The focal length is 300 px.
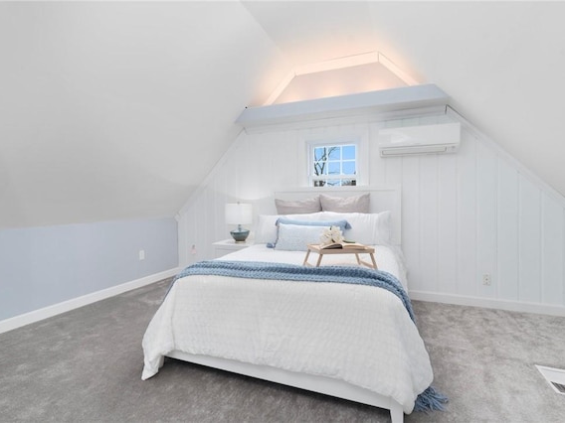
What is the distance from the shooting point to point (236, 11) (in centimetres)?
249

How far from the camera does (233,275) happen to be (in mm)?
1804

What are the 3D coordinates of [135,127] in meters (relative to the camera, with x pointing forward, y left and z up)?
(2.63, 1.30, 0.74)

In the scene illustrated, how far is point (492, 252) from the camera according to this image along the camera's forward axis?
297 cm

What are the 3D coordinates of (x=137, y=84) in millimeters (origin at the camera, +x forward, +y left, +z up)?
(2326, 1132, 991)

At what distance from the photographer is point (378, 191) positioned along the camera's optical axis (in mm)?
3319

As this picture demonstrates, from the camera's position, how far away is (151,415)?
144 cm

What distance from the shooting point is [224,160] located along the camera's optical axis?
405 cm

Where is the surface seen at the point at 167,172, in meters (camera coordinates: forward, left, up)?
(3.47, 1.34, 0.46)

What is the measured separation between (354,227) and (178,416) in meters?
2.01

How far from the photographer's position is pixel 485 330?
8.00 feet

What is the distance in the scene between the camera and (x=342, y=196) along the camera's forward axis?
345 cm

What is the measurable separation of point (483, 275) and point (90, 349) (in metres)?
3.47

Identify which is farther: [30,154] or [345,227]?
[345,227]

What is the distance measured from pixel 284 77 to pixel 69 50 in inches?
97.1

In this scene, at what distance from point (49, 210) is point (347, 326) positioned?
2690 millimetres

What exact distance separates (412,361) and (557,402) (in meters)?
0.84

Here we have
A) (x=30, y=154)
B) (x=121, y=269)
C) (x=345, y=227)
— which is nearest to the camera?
(x=30, y=154)

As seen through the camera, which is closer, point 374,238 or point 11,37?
point 11,37

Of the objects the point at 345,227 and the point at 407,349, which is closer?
the point at 407,349

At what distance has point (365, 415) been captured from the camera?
4.81 ft

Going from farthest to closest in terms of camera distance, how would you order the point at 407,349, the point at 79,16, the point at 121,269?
the point at 121,269
the point at 79,16
the point at 407,349

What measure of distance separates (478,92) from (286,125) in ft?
6.69
